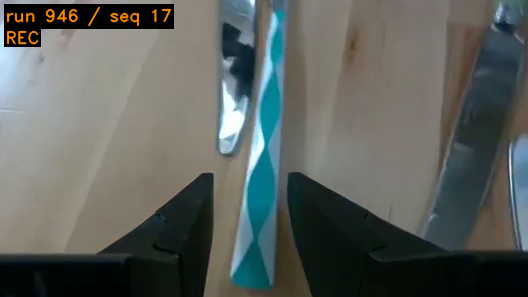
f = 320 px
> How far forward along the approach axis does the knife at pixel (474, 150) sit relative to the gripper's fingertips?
7 millimeters
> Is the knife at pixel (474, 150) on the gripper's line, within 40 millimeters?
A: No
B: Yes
A
